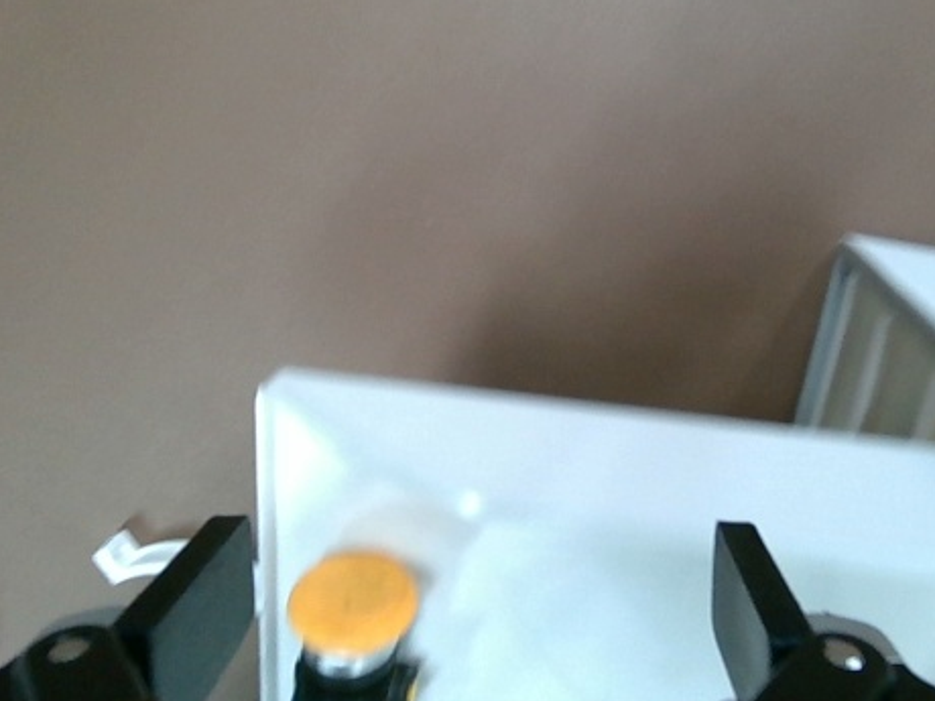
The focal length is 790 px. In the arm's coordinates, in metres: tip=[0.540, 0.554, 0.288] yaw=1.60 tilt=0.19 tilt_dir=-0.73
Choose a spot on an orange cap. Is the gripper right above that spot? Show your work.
Orange cap: at (352, 602)
Where the gripper would land: (585, 230)
Error right in the image ≈ -0.062 m
Error up in the image ≈ -0.078 m
Image right, in the arm's axes = (cos(yaw), sin(yaw)) = (cos(1.60), sin(1.60)) = (-0.029, 1.000)
Image up, in the arm's axes = (-sin(yaw), cos(yaw)) = (-1.000, -0.029)
Move = error right × image right + error up × image up = -0.062 × (-0.029, 1.000) + (-0.078) × (-1.000, -0.029) = (0.080, -0.060) m
Goal = tip + move = (0.540, 0.554) + (0.080, -0.060) = (0.620, 0.494) m
Distance to move = √(0.080² + (-0.060)²) = 0.100 m
Lined up (within 0.02 m)? 0.100 ≥ 0.02, so no
